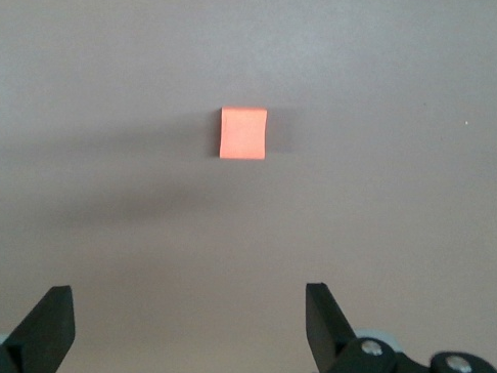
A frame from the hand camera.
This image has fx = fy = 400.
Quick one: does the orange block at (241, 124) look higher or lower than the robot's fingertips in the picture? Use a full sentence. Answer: In the picture, the orange block at (241, 124) appears higher than the robot's fingertips.
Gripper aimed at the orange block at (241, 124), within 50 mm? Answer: no
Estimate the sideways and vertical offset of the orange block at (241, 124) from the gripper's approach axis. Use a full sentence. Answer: The sideways and vertical offset from the gripper's axis to the orange block at (241, 124) is 4.8 cm right and 4.6 cm up.
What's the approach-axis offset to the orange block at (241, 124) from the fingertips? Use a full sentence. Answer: Along the gripper's pointing direction, the orange block at (241, 124) lies ahead of the fingertips by 36.2 cm.
